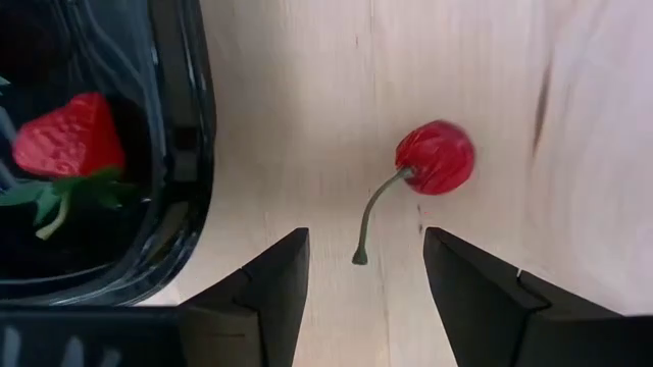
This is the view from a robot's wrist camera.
Question: Which side of the frame, left or right, would you cut away to lose the strawberry @ x=70, y=135 while keeping the red cherry @ x=436, y=158?
Answer: left

Question: Suppose a toy car drives from the red cherry @ x=436, y=158 straight to the photo's left side. Does it have to cross the middle of the photo?
Answer: yes

